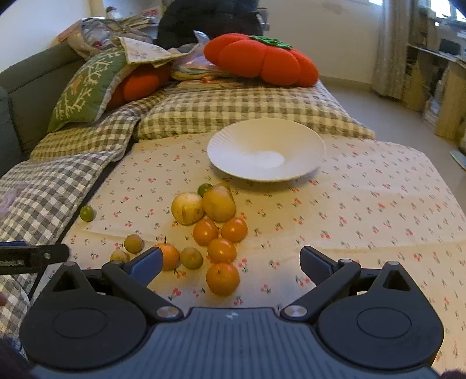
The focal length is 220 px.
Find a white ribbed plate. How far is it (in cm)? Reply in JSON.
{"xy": [265, 150], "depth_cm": 42.5}
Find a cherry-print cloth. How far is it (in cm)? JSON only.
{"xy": [364, 204], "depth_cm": 31.1}
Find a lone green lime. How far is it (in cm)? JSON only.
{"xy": [86, 213], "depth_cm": 33.5}
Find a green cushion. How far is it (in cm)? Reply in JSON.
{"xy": [84, 87], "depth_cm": 47.0}
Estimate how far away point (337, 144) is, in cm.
43.3
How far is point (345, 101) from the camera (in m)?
1.626
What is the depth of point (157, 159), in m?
0.457
